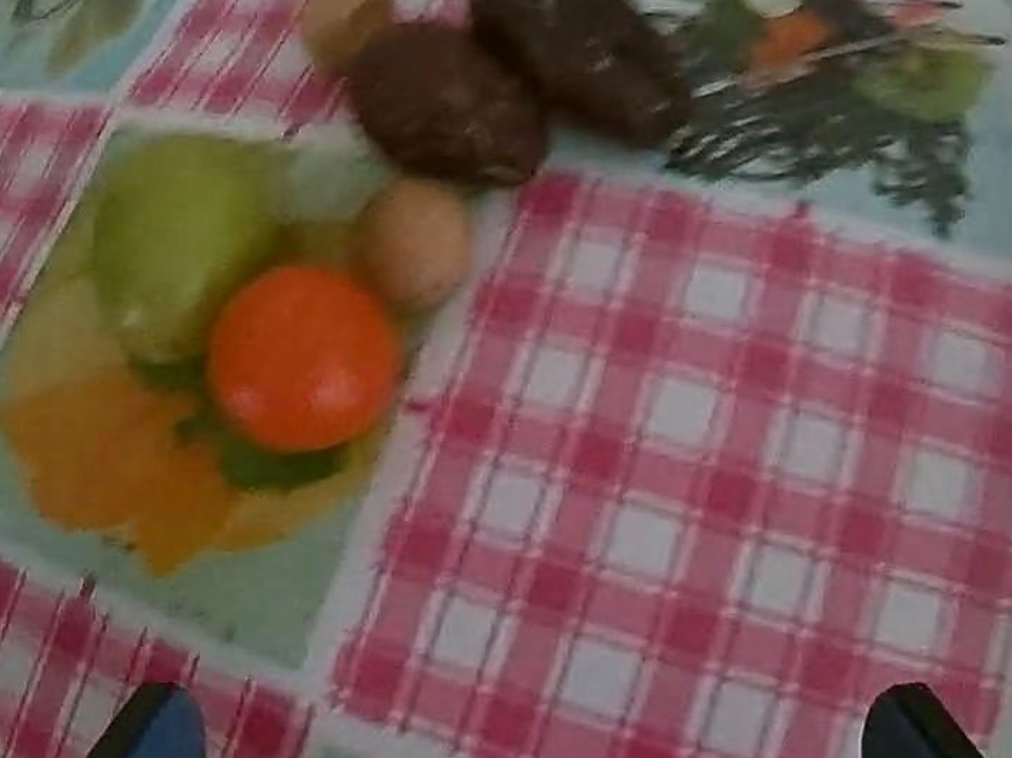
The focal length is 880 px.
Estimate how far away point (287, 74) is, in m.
0.212
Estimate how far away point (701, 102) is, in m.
0.190
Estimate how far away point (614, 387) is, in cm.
17.2
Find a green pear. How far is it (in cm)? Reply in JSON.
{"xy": [186, 227], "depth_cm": 16.0}
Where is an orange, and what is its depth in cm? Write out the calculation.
Position in the image: (304, 356)
Edges: (236, 294), (370, 428)
Apparent size = sqrt((370 - 236)**2 + (428 - 294)**2) = 190 px
Real size ~ 3.6 cm
Depth = focal length * real size / apparent size = 880 * 3.6 / 190 = 16.7 cm
